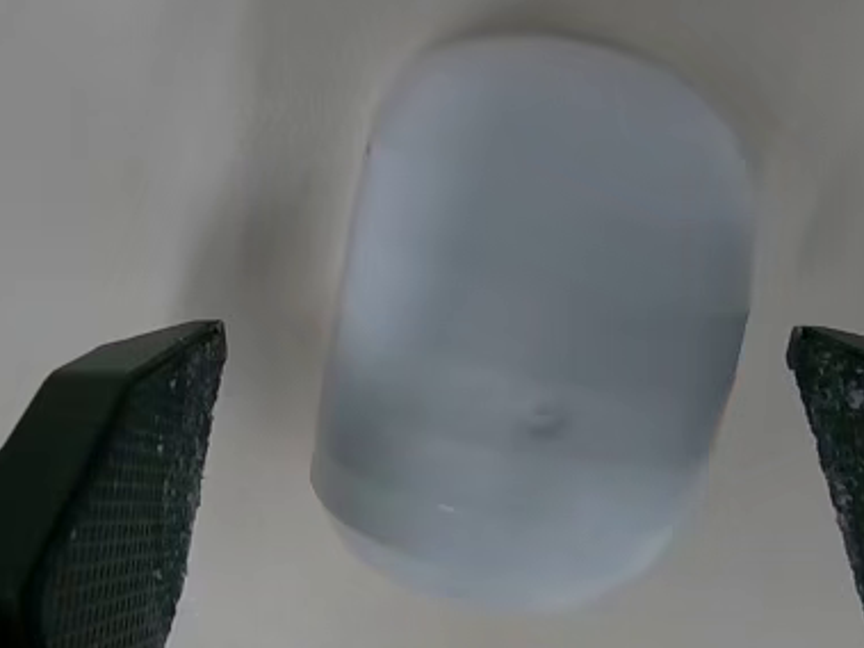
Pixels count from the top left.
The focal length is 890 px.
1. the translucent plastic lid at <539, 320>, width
around 0.042 m
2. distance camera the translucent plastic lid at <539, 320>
around 0.086 m
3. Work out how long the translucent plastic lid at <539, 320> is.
around 0.060 m
